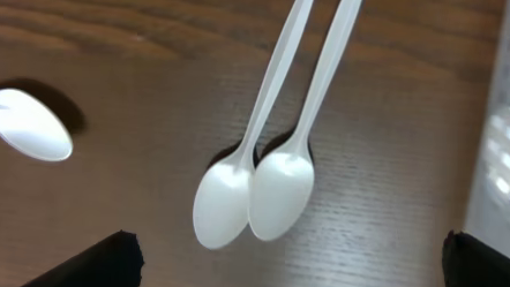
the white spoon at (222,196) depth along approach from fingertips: 115 mm.
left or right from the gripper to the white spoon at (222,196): Left.
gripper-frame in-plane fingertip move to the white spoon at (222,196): 39 mm to the left, 71 mm down.
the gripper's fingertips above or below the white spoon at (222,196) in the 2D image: Below.
